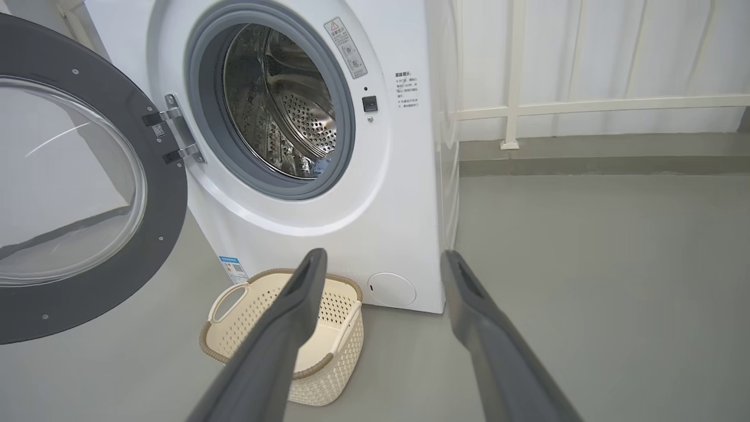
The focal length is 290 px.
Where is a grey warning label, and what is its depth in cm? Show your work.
Position in the image: (345, 46)
Endpoints: (331, 20), (362, 75)
Apparent size = sqrt((362 - 331)^2 + (75 - 20)^2) = 63 px
True size ≈ 8.1 cm
Distance from the camera = focal length * true size / apparent size = 290 * 8.1 / 63 = 37.3 cm
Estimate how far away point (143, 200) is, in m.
0.495
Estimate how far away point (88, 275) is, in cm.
43.7
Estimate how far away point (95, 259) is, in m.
0.445
